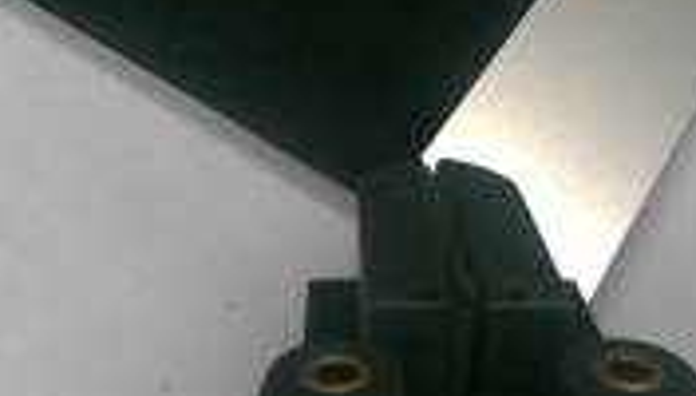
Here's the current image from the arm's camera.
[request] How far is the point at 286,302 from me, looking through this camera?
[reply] 113 mm.
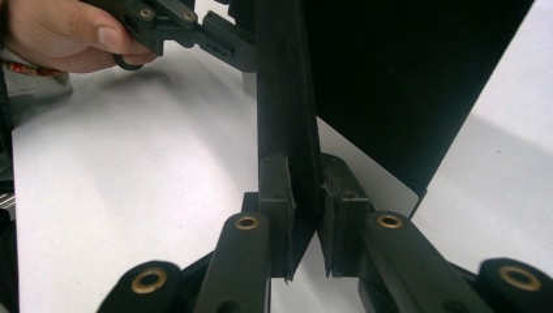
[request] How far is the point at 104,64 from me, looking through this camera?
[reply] 239 mm.
